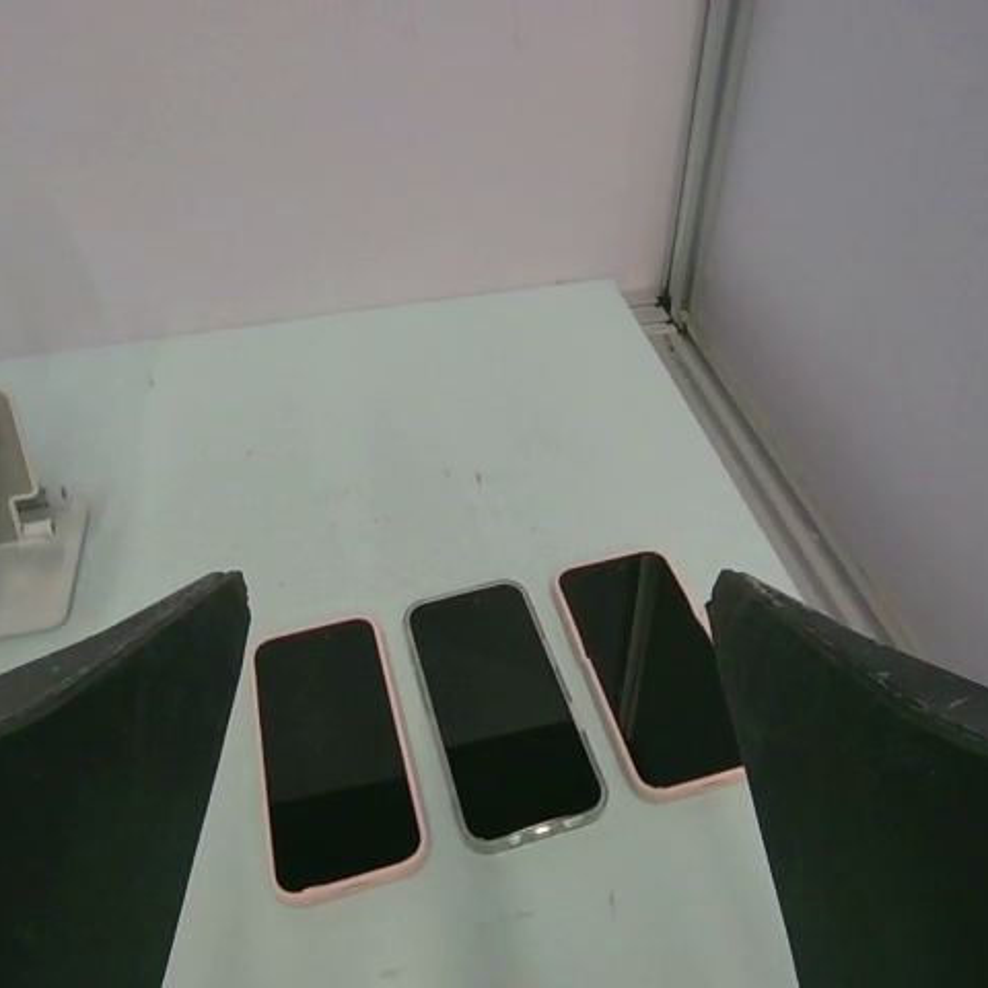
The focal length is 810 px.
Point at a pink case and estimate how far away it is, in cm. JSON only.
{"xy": [412, 863], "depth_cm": 37.6}
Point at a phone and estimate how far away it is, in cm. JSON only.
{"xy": [521, 770], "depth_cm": 40.4}
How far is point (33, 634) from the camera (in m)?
0.476
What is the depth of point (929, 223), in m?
0.434
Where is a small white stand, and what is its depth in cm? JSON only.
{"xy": [17, 540], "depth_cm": 46.8}
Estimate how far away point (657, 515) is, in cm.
53.5
